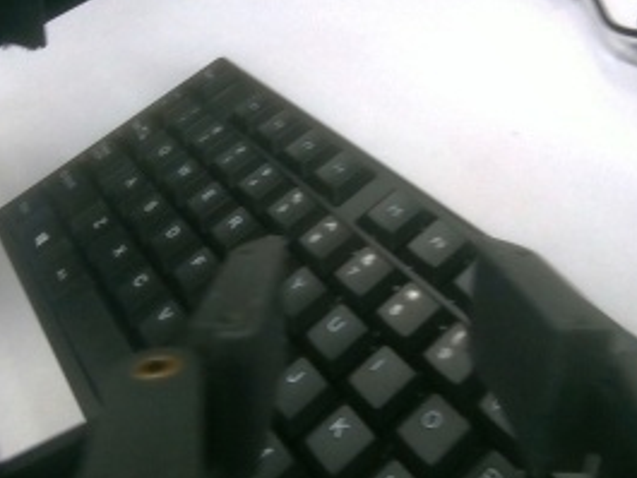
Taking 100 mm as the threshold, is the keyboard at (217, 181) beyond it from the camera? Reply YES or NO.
YES
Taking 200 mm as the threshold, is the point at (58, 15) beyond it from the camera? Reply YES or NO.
YES
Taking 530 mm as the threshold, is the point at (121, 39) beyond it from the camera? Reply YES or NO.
NO
